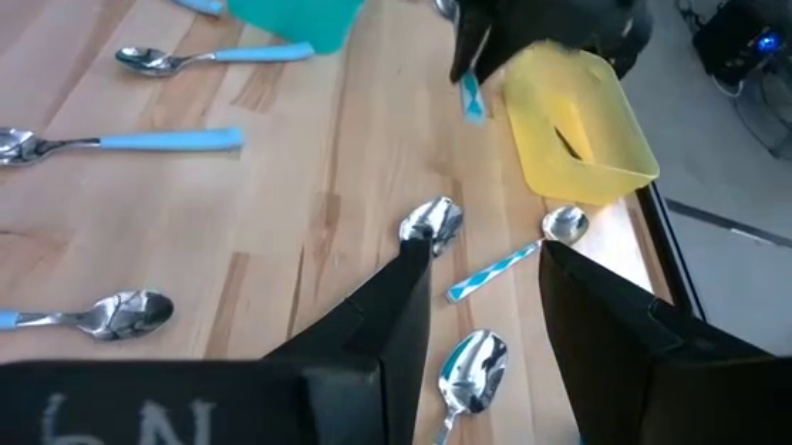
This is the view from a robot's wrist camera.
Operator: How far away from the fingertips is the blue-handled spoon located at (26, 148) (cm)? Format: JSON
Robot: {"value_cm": 32.8}
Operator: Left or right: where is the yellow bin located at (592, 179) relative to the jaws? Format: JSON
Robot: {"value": "right"}
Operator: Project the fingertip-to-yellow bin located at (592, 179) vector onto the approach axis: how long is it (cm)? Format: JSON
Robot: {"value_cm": 32.5}
